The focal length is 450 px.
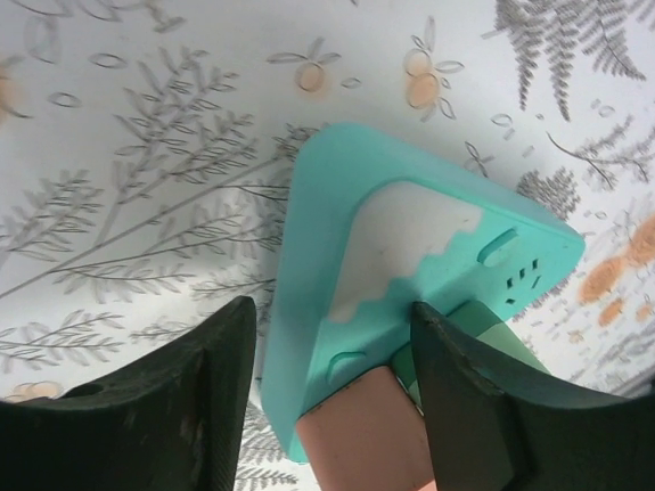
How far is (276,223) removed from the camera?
6.34 inches

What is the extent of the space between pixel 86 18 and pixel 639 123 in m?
0.233

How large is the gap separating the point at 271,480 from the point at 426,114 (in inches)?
7.69

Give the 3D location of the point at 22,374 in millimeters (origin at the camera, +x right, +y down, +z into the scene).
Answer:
(-104, 44, 150)

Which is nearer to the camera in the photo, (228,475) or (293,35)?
(228,475)

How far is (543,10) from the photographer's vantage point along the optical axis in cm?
16.3

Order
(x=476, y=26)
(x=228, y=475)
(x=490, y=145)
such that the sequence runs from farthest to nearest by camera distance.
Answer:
1. (x=490, y=145)
2. (x=476, y=26)
3. (x=228, y=475)

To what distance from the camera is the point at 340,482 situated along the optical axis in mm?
137

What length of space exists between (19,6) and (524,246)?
0.163 meters

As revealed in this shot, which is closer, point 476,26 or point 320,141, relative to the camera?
point 320,141

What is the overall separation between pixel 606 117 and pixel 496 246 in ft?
0.352

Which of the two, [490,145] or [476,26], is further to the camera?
[490,145]

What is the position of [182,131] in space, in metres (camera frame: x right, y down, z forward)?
(-0.043, -0.034, 0.134)

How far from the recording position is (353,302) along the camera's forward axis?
12.8cm

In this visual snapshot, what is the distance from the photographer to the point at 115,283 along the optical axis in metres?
0.148

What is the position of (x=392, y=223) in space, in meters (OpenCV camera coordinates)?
(0.017, -0.006, 0.115)

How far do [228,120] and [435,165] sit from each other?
0.211 ft

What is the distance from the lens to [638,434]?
41mm

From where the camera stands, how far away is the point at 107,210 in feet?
0.447

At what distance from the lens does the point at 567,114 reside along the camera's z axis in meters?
0.191

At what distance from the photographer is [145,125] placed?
0.129 m

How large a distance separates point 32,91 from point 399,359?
0.444 ft

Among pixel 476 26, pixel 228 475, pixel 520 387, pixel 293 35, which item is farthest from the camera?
pixel 476 26
